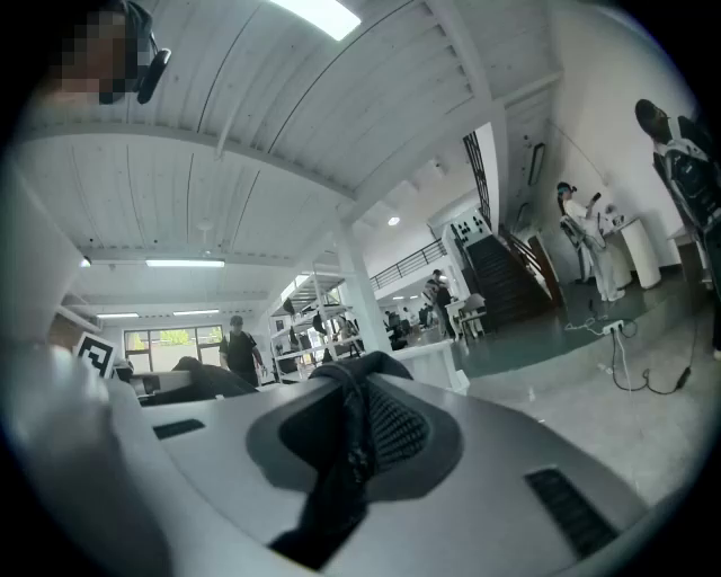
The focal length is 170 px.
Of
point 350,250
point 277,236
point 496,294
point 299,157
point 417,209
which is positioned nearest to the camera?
point 299,157

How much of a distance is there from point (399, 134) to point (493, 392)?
2666 mm

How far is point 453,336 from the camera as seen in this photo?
340.3cm

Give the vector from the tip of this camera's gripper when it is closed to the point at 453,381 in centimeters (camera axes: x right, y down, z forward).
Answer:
(46.4, 42.0, 63.3)

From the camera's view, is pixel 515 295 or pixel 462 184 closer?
pixel 515 295

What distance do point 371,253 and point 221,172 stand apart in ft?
26.297

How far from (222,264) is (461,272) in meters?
4.136

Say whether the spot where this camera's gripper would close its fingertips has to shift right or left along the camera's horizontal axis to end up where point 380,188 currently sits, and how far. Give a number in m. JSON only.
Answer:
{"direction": "right", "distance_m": 0.219}

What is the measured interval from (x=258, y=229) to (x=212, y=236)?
718 mm

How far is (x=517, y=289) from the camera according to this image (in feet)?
9.955

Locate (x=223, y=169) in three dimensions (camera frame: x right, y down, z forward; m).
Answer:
(-1.444, -1.229, 1.232)

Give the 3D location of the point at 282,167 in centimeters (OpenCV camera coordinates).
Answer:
(-81.2, -121.2, 138.5)

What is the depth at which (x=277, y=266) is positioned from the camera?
3034 mm

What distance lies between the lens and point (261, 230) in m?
2.317

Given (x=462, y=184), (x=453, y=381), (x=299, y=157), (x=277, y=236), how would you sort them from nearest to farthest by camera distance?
1. (x=453, y=381)
2. (x=299, y=157)
3. (x=277, y=236)
4. (x=462, y=184)

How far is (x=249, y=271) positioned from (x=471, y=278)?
456.1cm

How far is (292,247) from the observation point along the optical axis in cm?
301.5

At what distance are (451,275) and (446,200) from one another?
337.6 cm

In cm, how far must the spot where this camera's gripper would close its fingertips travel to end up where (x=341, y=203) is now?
260.8

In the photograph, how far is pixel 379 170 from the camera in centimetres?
189.1

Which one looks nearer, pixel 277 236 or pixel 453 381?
pixel 453 381

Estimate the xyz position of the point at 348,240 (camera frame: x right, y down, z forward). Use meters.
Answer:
(-0.206, -0.664, 2.288)

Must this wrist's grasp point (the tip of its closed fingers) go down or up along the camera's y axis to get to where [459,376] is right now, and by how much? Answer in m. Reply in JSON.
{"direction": "down", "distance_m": 0.509}

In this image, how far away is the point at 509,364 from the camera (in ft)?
4.269

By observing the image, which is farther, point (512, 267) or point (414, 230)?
point (414, 230)

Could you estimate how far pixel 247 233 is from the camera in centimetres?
225.0

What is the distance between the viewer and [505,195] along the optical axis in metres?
2.662
